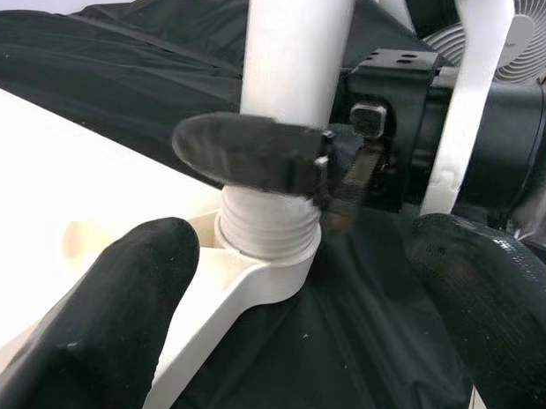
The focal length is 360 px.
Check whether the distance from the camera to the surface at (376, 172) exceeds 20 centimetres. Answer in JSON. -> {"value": false}
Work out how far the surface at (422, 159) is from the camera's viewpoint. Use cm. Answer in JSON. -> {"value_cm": 11.8}
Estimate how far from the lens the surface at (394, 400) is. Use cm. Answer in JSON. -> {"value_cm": 16.3}
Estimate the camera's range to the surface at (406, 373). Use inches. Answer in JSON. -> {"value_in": 6.8}
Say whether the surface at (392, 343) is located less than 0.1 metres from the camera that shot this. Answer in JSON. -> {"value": false}
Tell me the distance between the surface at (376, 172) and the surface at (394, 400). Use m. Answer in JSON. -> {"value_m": 0.111}
